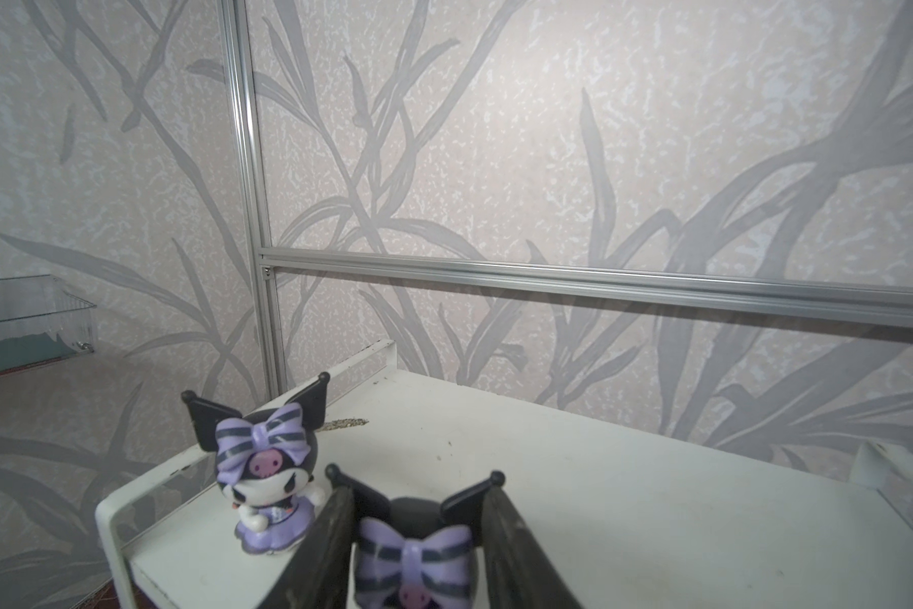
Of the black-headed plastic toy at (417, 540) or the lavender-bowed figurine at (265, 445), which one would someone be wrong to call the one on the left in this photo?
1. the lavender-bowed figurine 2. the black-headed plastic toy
2.

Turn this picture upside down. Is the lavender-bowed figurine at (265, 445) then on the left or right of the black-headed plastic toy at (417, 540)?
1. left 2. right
2.

